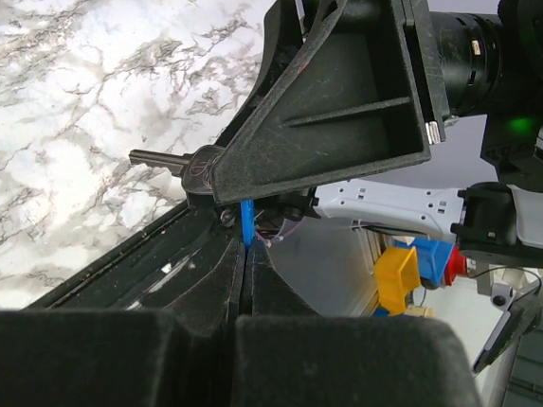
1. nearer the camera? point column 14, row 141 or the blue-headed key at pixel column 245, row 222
I'd say the blue-headed key at pixel column 245, row 222.
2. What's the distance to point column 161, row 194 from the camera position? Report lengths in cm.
I'd estimate 53.3 centimeters.
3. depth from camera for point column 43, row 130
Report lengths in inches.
About 16.2 inches from the camera.
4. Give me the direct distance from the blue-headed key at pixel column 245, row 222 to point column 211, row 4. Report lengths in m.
About 0.541 meters.
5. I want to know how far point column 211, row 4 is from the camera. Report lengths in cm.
About 56.7 centimeters.
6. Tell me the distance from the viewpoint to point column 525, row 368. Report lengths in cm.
It's 219.0 centimeters away.
